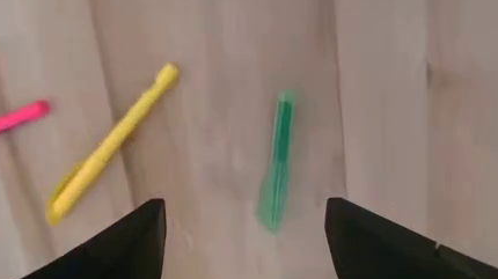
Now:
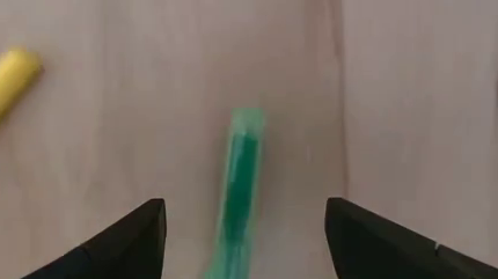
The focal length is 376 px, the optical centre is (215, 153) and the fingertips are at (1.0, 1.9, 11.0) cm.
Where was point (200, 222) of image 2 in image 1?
[262, 150]
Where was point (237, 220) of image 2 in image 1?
[282, 149]
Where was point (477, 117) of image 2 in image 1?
[415, 87]
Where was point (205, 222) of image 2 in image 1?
[264, 148]
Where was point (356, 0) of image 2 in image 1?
[344, 30]
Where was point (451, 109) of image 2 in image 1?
[399, 83]
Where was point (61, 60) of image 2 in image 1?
[190, 66]
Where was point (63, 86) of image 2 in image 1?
[192, 78]
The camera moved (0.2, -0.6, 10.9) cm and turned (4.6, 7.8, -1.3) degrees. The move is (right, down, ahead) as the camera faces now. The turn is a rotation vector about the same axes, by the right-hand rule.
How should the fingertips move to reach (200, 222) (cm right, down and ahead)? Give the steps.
In image 1: (262, 150)
Lens distortion: small
Without the rotation = (262, 150) rotated by (-4.6, -7.8, 1.3) degrees = (210, 181)
Shift in y = 181 - 222 = -41 px
Pixels from centre = 181 - 153 = 28 px
Depth = (focal length × move down - pixels from centre × move ahead) / shift = (376 × (-0.6) - 28 × 10.9) / (-41) = (-225.6 - 305.2) / (-41) = -530.8 / (-41) = 12.9 cm
Right of the camera = (x - centre x) × depth / focal length = (200 - 215) × 12.9 / 376 = -0.5 cm
Down from the camera = (y - centre y) × depth / focal length = (222 - 153) × 12.9 / 376 = 2.4 cm
Offset = (right, down, depth) - fingertips = (-0.5, 2.4, 12.9) - (1.0, 1.9, 11.0) = (-1.5, 0.5, 1.9) cm
If I closed now, would that point be between the fingertips? no
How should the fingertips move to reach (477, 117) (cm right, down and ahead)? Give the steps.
In image 1: (415, 87)
Lens distortion: small
Without the rotation = (415, 87) rotated by (-4.6, -7.8, 1.3) degrees = (353, 124)
Shift in x = 353 - 477 = -124 px
Pixels from centre = 353 - 215 = 138 px
Depth = (focal length × move right - pixels from centre × move ahead) / shift = (376 × 0.2 - 138 × 10.9) / (-124) = (75.2 - 1504.2) / (-124) = -1429 / (-124) = 11.5 cm
Right of the camera = (x - centre x) × depth / focal length = (477 - 215) × 11.5 / 376 = 8.0 cm
Down from the camera = (y - centre y) × depth / focal length = (117 - 153) × 11.5 / 376 = -1.1 cm
Offset = (right, down, depth) - fingertips = (8.0, -1.1, 11.5) - (1.0, 1.9, 11.0) = (7.0, -3.0, 0.5) cm
If I closed now, would that point be between the fingertips? no
